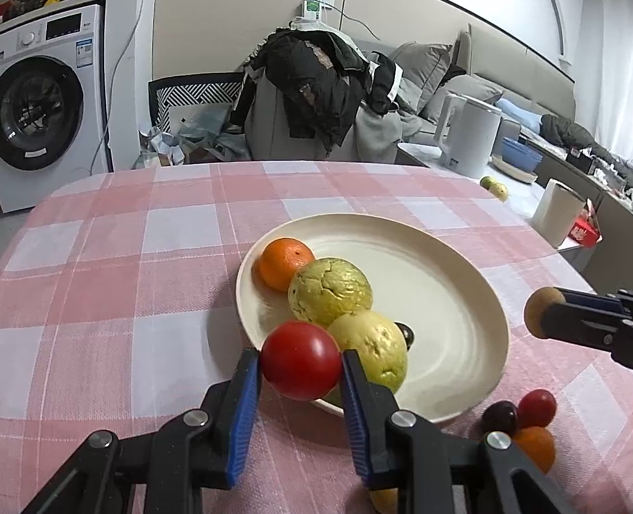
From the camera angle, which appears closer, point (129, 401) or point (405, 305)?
point (129, 401)

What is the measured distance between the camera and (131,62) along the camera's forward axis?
110.0 cm

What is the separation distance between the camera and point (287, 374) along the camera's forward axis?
10.9cm

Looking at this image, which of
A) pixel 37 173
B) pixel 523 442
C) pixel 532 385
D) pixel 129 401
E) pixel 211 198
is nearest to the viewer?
pixel 523 442

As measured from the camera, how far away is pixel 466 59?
2.151 m

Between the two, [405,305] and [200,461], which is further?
[405,305]

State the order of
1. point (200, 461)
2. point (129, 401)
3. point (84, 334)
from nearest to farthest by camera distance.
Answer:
point (200, 461), point (129, 401), point (84, 334)

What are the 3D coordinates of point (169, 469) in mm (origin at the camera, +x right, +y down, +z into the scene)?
(-31, 46, 53)

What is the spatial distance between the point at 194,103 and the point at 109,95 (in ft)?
3.297

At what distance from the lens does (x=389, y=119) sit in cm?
139.2

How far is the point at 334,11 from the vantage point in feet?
6.315

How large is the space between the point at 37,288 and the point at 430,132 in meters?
1.713

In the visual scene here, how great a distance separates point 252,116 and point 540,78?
10.051 ft

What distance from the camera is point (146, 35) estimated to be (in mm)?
1396

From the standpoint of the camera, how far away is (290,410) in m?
0.190

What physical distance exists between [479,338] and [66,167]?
1.705 meters

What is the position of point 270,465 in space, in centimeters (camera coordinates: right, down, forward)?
(-2.6, 12.2, 15.7)

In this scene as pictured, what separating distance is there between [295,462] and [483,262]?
33.0cm

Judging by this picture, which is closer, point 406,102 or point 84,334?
point 84,334

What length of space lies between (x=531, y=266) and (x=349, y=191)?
292 mm

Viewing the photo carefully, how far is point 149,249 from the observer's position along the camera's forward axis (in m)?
0.295

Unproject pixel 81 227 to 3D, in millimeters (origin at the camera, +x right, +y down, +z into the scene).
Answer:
(-280, -40, 309)

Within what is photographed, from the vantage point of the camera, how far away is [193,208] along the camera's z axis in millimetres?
367
